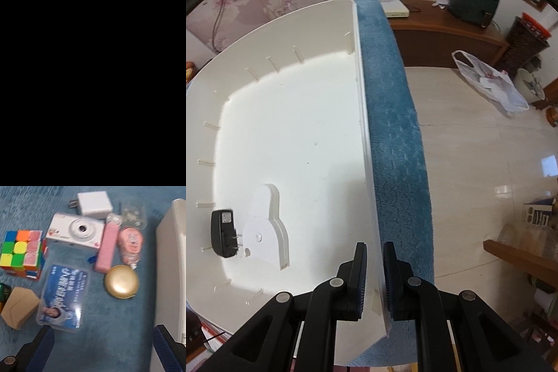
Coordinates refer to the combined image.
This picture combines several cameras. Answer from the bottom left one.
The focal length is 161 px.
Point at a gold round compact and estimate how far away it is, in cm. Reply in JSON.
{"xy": [121, 281], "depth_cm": 24.5}
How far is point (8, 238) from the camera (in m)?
0.190
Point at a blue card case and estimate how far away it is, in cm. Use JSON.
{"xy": [63, 298], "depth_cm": 20.5}
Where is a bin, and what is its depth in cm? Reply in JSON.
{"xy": [169, 267], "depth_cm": 22.4}
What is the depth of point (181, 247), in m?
0.202
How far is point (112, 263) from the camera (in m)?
0.267
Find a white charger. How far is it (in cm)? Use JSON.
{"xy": [93, 203], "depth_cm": 25.8}
